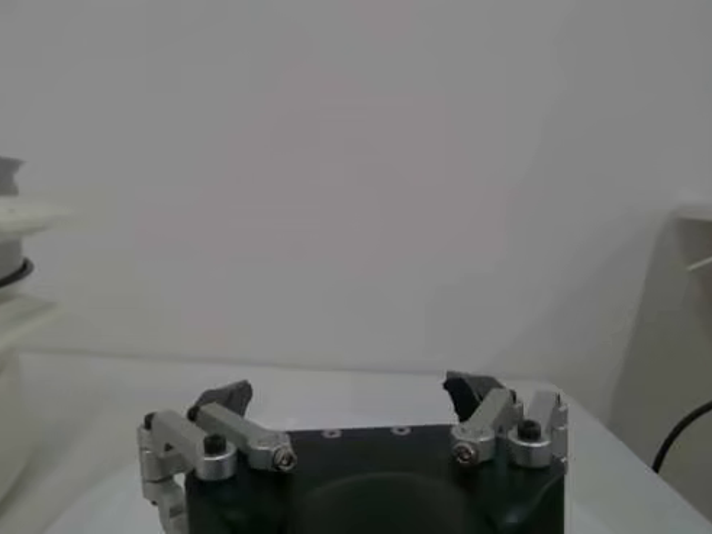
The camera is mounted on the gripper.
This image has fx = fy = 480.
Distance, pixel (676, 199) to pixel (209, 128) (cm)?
51.7
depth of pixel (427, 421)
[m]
0.460
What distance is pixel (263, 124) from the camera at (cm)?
52.1
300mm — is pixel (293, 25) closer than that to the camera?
nope
